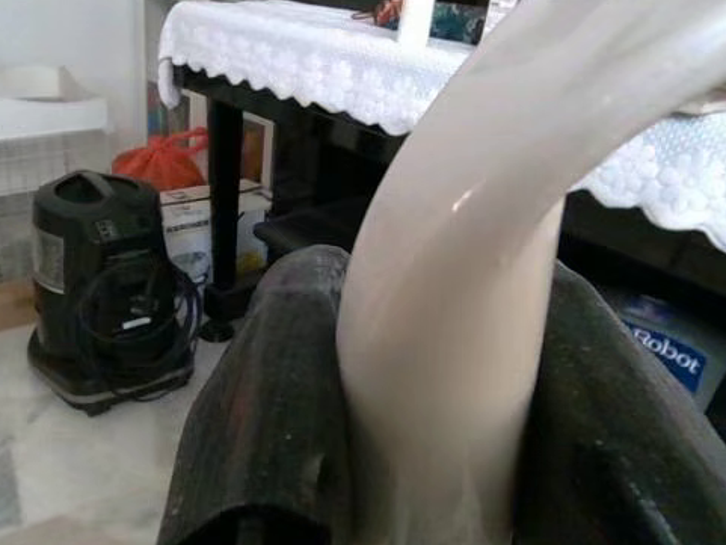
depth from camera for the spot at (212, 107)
~116 centimetres

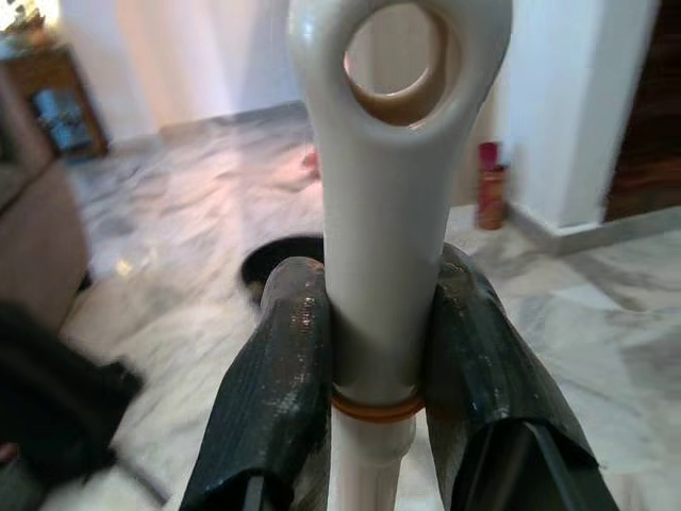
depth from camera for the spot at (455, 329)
~7 centimetres

